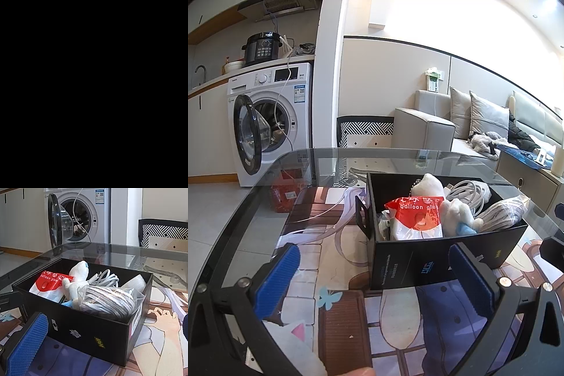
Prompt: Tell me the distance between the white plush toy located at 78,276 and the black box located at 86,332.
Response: Approximately 0.087 m.

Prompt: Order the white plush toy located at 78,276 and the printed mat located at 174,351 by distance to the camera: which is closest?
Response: The printed mat is the nearer one.

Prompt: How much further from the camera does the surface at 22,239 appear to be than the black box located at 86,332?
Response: The surface at 22,239 sits 1.650 m further back.

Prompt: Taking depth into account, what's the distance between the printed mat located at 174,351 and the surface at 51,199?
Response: Estimated: 1.078 m.

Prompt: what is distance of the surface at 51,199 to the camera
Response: The depth is 0.965 m.

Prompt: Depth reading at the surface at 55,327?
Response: It's roughly 0.207 m from the lens.

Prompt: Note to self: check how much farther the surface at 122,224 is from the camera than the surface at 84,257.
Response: About 0.576 m further away.

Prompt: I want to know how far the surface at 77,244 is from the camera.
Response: 0.680 m or so.

